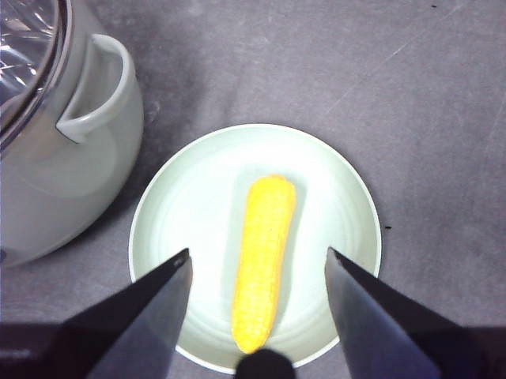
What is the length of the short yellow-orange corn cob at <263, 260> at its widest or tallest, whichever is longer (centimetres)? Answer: 13.5 centimetres
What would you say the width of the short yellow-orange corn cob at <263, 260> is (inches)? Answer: 1.3 inches
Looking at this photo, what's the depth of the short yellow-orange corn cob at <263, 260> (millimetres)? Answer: 263 millimetres
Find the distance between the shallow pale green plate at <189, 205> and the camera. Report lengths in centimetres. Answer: 31.9 centimetres
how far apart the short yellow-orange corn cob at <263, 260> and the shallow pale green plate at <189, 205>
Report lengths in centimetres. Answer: 9.4 centimetres
